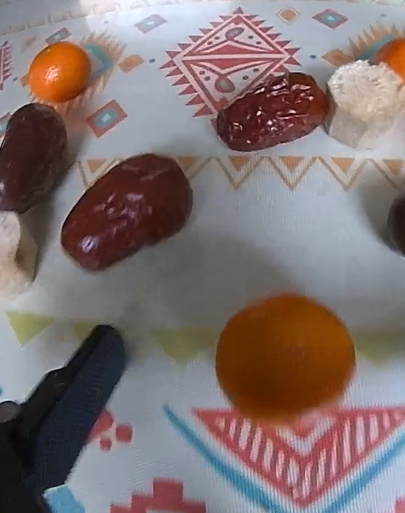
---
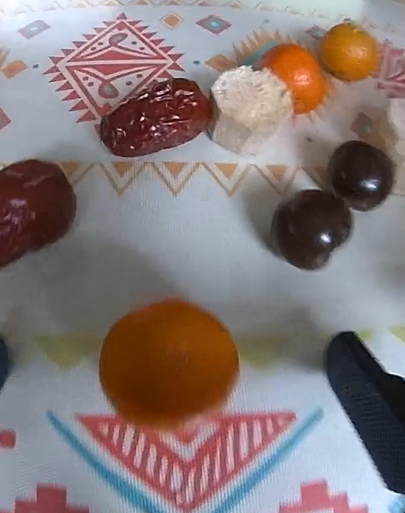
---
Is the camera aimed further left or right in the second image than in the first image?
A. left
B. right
B
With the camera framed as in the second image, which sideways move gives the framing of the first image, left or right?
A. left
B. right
A
